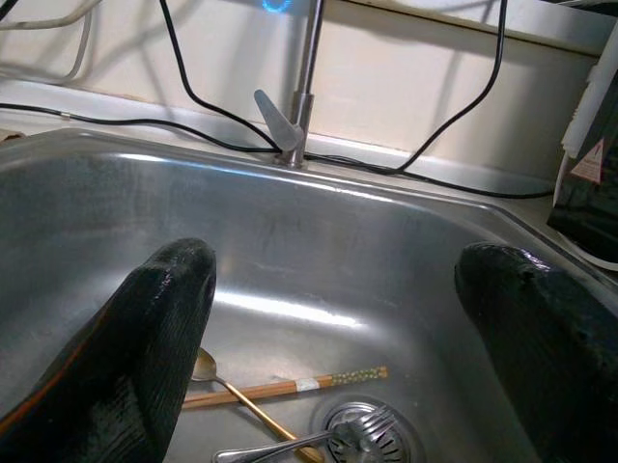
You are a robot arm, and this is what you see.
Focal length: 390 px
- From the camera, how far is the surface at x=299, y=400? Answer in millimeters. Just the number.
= 403
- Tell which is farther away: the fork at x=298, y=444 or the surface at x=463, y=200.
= surface at x=463, y=200
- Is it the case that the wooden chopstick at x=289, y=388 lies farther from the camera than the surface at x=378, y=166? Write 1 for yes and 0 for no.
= 0
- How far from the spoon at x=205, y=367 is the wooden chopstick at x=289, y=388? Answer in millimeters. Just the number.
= 89
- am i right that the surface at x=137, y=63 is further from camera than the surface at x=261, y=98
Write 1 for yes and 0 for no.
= 1
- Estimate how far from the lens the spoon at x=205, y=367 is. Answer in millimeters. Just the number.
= 401
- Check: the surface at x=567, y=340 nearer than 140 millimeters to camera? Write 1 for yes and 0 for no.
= 1
